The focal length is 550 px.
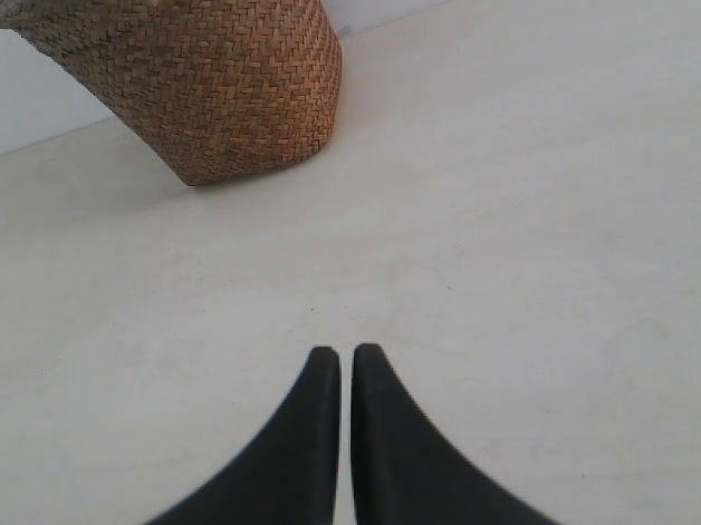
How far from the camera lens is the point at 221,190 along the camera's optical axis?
53.5 cm

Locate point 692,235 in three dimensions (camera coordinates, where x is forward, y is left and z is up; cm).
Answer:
(30.8, -18.9, 1.5)

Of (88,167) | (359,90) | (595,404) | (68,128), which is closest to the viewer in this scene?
(595,404)

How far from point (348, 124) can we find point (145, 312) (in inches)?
9.72

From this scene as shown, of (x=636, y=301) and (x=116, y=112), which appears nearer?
(x=636, y=301)

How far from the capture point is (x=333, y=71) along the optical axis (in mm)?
494

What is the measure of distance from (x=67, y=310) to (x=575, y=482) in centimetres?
45.9

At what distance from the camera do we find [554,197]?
1.184 feet

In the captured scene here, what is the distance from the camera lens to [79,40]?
0.373 metres

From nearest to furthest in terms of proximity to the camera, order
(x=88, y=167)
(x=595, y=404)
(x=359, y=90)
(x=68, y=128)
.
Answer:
(x=595, y=404) < (x=359, y=90) < (x=88, y=167) < (x=68, y=128)

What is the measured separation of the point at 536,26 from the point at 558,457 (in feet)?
1.200

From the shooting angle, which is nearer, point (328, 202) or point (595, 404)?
point (595, 404)

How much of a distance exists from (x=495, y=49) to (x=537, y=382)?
312 millimetres

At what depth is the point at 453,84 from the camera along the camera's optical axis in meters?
0.476

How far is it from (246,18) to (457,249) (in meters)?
0.221

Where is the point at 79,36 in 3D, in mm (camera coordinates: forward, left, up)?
(369, 184, 154)

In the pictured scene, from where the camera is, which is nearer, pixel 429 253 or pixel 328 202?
pixel 429 253

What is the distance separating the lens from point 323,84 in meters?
0.471

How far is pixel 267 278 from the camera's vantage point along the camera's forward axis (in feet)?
1.426

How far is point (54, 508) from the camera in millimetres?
393

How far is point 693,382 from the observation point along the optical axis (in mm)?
266

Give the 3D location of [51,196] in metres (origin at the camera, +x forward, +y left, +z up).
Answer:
(0.687, 0.372, 0.082)

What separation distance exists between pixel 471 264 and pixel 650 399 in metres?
0.127
